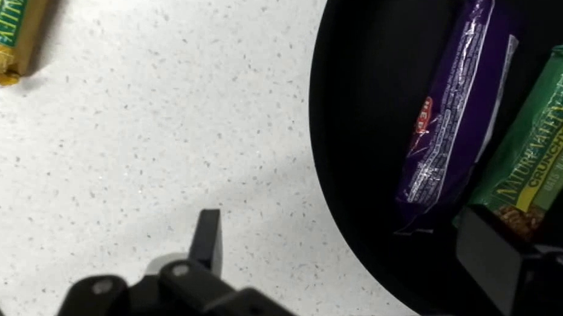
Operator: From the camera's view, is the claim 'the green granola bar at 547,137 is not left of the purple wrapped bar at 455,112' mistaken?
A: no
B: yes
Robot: A: no
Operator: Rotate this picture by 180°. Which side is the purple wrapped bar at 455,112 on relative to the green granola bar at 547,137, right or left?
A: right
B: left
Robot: A: right
